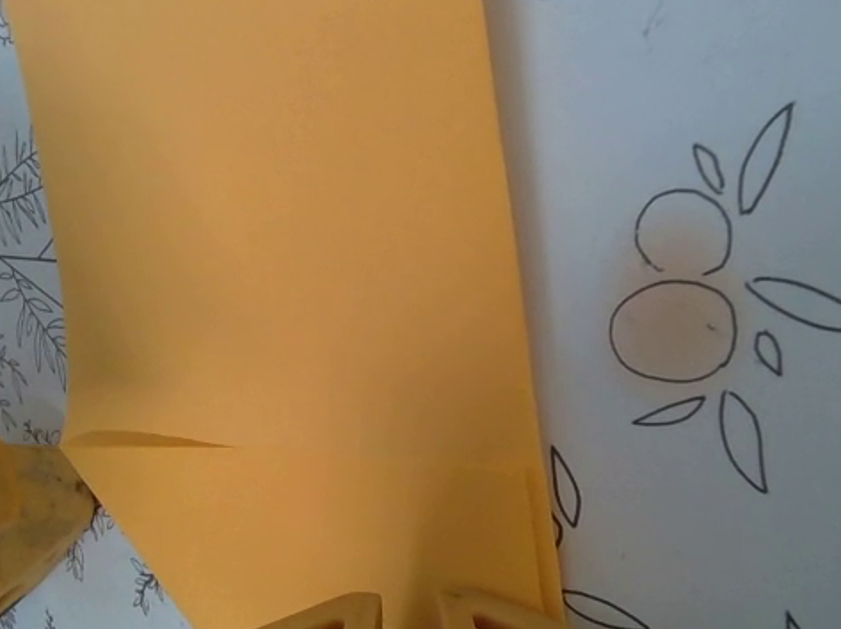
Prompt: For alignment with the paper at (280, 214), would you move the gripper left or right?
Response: Left!

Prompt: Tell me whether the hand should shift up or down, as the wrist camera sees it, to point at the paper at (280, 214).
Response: Shift up, then it points at the paper at (280, 214).

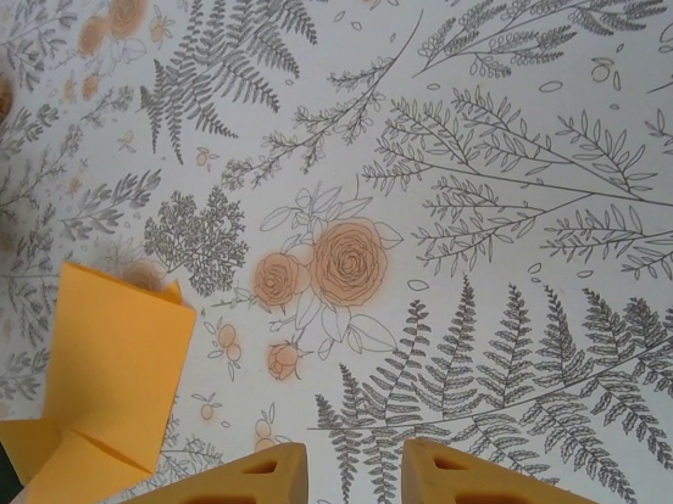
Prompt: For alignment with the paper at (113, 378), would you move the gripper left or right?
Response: Left!

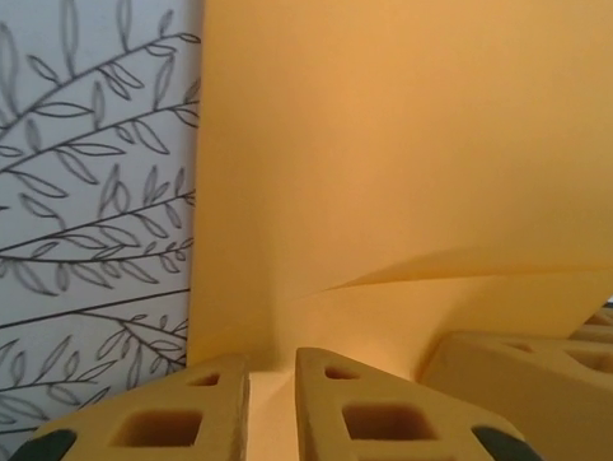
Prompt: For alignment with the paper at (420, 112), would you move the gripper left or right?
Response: Right!

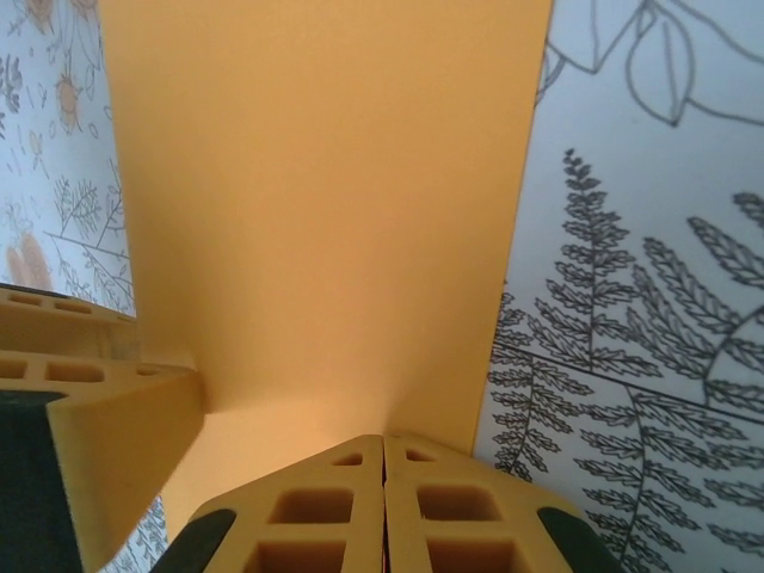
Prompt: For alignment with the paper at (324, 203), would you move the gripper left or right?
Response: Left!

